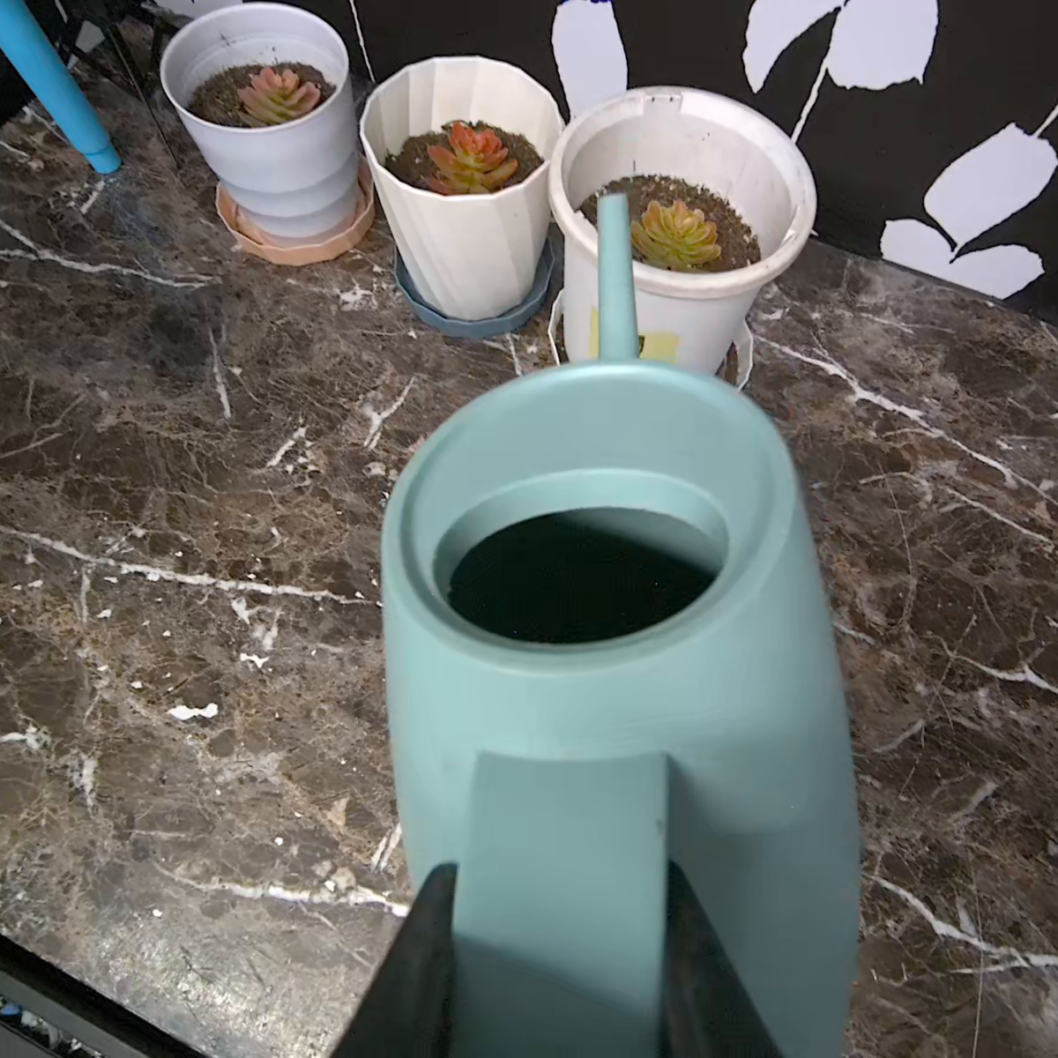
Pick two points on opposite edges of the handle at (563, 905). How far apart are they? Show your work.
Physical span: about 2.5 cm
Edge pixels: (455, 903), (665, 907)
Span in the image = sqrt((665 - 455)^2 + (907 - 903)^2) = 210 px
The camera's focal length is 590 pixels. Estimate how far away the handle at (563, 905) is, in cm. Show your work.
Distance = focal length * physical span / span in the image = 590 * 2.5 / 210 = 7.0 cm
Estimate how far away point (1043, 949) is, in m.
0.353
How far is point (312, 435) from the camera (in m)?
0.457
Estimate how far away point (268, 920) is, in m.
0.340
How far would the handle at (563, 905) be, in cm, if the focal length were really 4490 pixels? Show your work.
Distance = focal length * physical span / span in the image = 4490 * 2.5 / 210 = 53.5 cm
